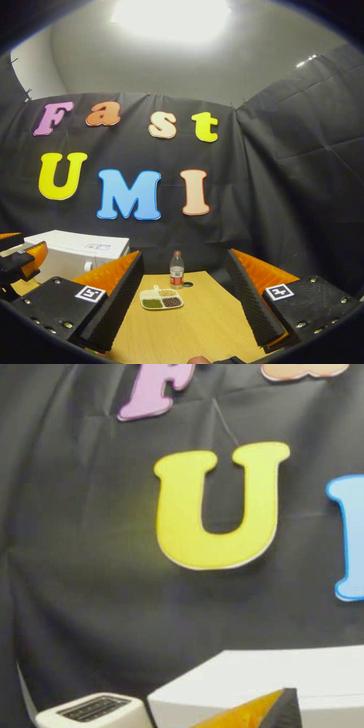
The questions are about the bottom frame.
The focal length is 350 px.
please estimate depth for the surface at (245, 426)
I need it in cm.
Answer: I'd say 85.3 cm.
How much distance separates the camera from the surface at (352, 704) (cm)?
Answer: Roughly 30.1 cm.
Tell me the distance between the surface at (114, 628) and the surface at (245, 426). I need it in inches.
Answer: About 26.3 in apart.
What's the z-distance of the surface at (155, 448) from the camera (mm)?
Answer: Maybe 935 mm.
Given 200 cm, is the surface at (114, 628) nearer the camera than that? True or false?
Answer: True
